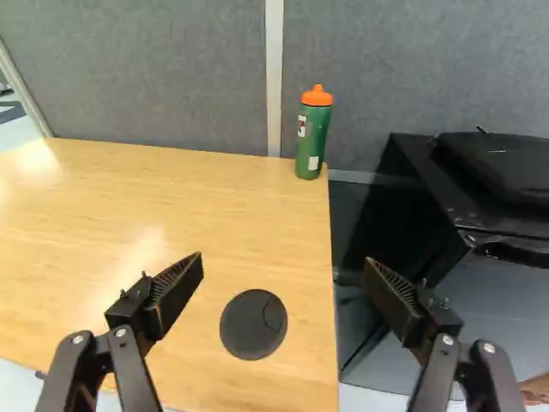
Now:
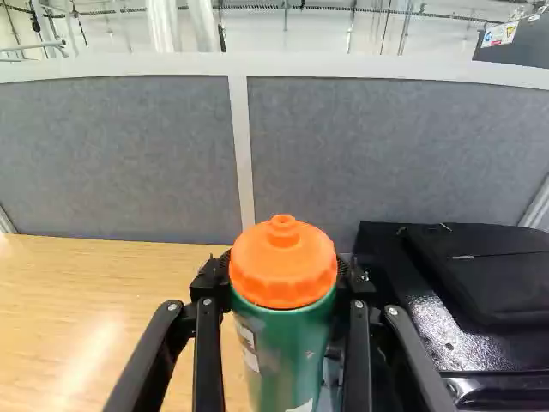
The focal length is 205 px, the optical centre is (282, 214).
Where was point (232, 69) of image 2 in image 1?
out of view
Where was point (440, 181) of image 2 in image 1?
[484, 88]
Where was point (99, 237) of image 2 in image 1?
[130, 143]
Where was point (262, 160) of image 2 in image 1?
[294, 53]
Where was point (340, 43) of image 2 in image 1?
out of view
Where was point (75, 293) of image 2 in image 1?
[115, 178]
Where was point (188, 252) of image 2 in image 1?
[214, 157]
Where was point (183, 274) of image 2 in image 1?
[211, 171]
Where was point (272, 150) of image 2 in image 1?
[305, 40]
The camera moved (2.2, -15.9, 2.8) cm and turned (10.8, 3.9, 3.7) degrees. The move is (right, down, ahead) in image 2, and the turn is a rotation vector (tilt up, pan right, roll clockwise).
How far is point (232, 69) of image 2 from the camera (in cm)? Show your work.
In image 1: out of view, so can't triangulate
Depth: about 44.2 cm
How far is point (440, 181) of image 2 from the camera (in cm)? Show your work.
In image 1: (484, 88)
Lens distortion: too large to triangulate
Depth: about 56.5 cm
